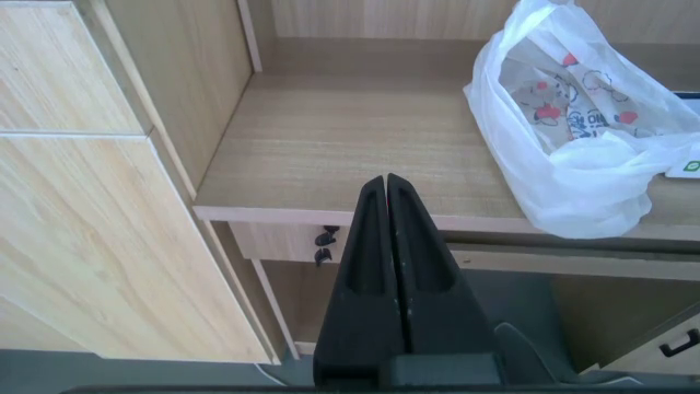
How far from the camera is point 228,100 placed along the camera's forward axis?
1.815 feet

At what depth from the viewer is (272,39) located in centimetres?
69.5

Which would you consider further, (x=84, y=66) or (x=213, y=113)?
(x=213, y=113)

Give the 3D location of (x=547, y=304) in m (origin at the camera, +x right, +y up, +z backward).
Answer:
(0.607, -0.312, -1.118)

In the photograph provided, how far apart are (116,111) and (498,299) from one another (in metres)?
1.113

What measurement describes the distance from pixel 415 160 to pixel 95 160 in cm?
39.2

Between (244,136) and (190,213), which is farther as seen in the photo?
(244,136)

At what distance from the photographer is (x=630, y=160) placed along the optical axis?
0.383 m

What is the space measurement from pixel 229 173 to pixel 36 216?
26.0 cm

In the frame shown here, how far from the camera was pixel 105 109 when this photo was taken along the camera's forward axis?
350 millimetres

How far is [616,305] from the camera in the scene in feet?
2.800

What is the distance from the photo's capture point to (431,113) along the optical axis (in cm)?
57.7

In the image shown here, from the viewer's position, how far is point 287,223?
483 millimetres

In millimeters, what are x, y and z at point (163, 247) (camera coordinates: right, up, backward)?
(-275, -64, -523)

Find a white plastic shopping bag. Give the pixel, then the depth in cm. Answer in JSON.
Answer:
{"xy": [569, 120], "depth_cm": 56.2}

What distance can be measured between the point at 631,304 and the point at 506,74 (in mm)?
614

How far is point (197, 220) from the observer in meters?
0.482

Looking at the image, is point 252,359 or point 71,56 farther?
point 252,359
